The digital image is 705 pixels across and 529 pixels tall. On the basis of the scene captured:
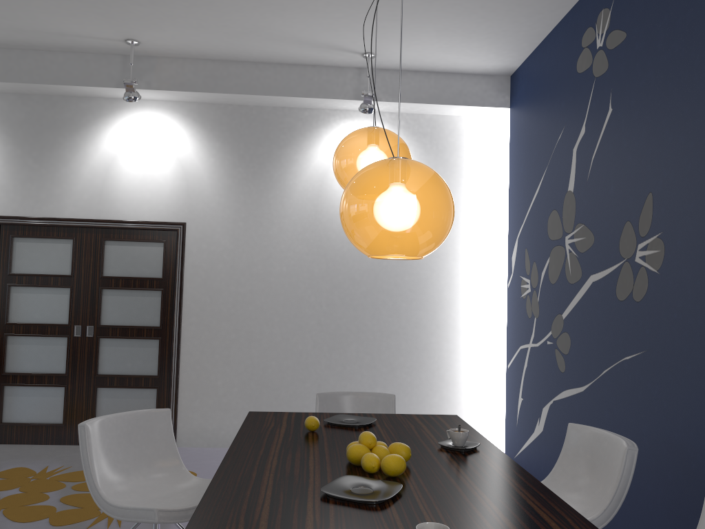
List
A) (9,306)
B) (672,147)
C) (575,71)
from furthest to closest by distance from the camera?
1. (9,306)
2. (575,71)
3. (672,147)

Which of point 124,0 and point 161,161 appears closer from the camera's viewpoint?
point 124,0

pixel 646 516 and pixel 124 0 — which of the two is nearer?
pixel 646 516

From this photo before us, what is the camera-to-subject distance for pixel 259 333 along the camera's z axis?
568 centimetres

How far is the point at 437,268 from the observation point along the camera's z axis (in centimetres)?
582

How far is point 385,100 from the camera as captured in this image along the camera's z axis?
557 centimetres

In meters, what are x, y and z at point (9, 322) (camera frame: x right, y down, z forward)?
(-3.13, 0.52, 5.57)

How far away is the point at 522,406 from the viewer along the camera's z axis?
507cm

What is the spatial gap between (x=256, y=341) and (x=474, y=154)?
2.74m

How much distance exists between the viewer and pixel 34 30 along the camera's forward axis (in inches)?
196

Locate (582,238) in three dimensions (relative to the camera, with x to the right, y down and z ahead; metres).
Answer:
(1.52, -0.17, 4.03)

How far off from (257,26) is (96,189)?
86.0 inches

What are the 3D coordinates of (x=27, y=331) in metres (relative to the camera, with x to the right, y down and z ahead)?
(-2.96, 0.61, 5.56)

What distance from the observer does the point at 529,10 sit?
4388mm

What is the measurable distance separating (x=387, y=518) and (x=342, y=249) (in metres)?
4.15

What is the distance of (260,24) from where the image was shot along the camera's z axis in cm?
474

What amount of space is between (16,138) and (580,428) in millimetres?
5337

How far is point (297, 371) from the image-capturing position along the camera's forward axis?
568 cm

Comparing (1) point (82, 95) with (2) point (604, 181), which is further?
(1) point (82, 95)

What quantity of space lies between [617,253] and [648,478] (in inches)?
48.9

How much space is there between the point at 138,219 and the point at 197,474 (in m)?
2.38

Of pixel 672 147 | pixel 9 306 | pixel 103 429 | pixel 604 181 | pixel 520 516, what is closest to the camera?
pixel 520 516

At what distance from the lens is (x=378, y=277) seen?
578 cm
